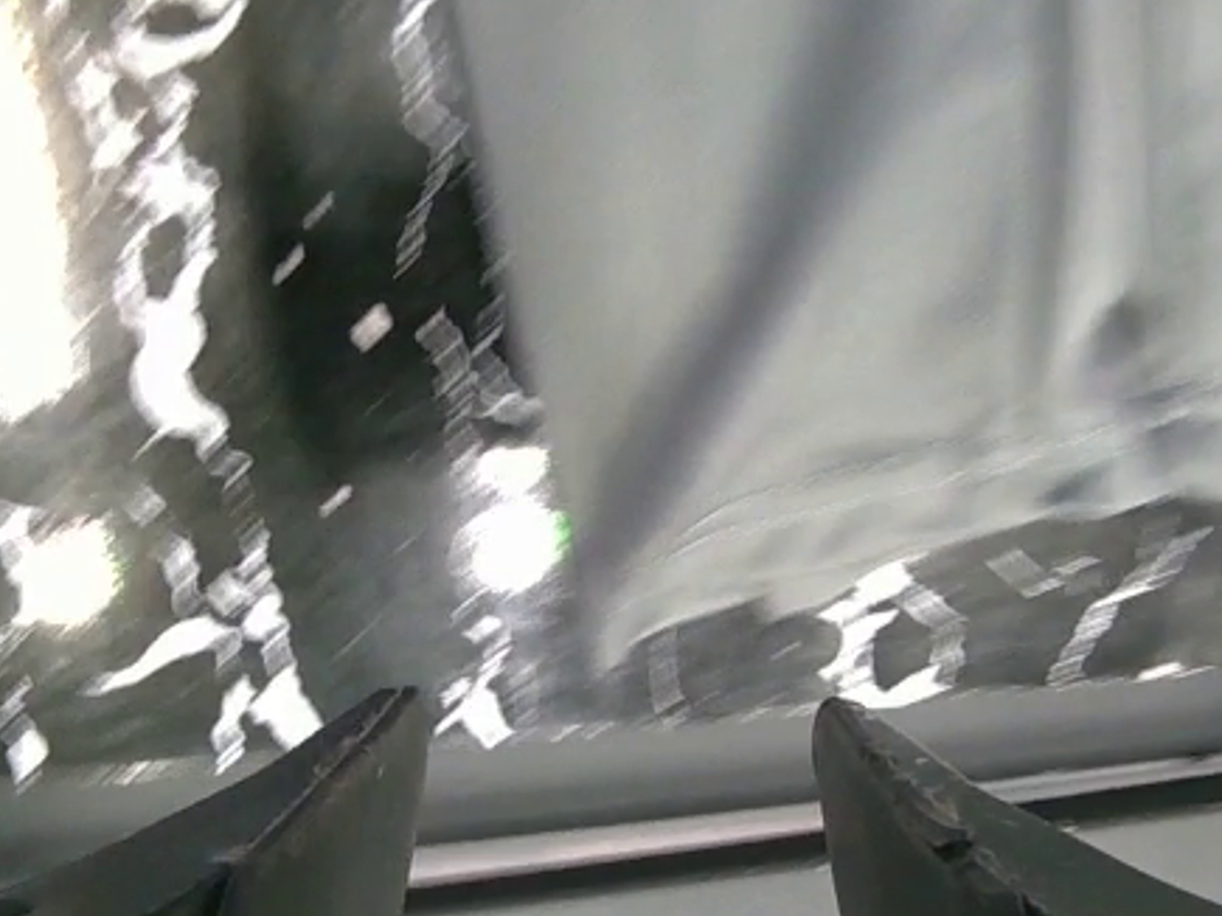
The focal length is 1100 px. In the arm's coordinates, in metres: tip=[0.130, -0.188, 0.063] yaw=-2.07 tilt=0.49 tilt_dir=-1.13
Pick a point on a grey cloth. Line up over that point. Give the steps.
Grey cloth: pixel (931, 223)
Spot straight below the gripper: (531, 553)
Gap right in the image ≈ 0.071 m
Gap up in the image ≈ 0.056 m
Image right, in the arm's axes = (cos(yaw), sin(yaw)) = (cos(-2.07), sin(-2.07)) = (-0.479, -0.878)
Image up, in the arm's axes = (-sin(yaw), cos(yaw)) = (0.878, -0.479)
Move = gap right * image right + gap up * image up = 0.071 * (-0.479, -0.878) + 0.056 * (0.878, -0.479) = (0.015, -0.089) m
Goal = tip + move = (0.130, -0.188) + (0.015, -0.089) = (0.145, -0.277) m
Distance to move = sqrt(0.015^2 + (-0.089)^2) = 0.090 m
Lined up before the move (within 0.02 m)? 0.090 >= 0.02, so no
